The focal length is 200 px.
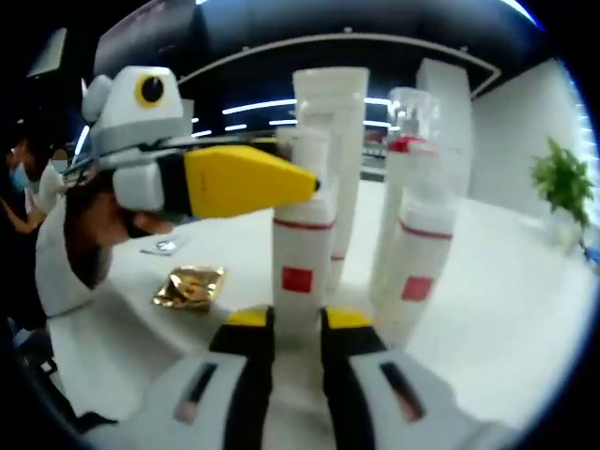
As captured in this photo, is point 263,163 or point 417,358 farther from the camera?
point 417,358

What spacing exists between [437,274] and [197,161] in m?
0.115

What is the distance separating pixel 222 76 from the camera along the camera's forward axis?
9.864ft

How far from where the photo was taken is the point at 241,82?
10.963 ft

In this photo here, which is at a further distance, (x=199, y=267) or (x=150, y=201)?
(x=199, y=267)

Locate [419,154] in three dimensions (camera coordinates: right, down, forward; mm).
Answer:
(53, -30, 71)

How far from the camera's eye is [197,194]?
69mm

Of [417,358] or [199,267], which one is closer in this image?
[417,358]

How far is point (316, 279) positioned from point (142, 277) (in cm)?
18.9

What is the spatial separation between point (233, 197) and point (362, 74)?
13.1 cm

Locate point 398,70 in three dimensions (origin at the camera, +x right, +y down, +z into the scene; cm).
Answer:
(170.3, -257.2, 224.4)

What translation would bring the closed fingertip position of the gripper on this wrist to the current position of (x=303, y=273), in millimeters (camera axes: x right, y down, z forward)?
(-9, -30, -31)

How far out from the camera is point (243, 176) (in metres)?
0.066

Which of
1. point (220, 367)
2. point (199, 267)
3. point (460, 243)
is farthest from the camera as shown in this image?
point (460, 243)

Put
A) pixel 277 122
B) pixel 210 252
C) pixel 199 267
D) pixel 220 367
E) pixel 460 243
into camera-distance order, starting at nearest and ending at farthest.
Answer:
1. pixel 220 367
2. pixel 199 267
3. pixel 210 252
4. pixel 460 243
5. pixel 277 122

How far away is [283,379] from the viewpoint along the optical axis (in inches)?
3.33

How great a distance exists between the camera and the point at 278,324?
0.367ft

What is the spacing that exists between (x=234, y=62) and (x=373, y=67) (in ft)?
7.967

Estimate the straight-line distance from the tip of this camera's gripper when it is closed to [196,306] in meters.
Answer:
0.094

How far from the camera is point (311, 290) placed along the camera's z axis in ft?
0.336

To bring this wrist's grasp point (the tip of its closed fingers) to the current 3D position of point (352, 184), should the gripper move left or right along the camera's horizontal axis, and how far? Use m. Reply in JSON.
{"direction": "right", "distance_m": 0.028}

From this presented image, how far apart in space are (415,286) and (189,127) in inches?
207.86

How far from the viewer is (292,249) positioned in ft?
0.302

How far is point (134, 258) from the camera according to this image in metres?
0.189

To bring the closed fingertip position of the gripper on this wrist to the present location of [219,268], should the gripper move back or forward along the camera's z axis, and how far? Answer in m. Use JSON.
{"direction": "forward", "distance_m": 0.062}

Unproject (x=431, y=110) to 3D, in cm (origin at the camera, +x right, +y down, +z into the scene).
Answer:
(8.9, -7.5, 9.3)
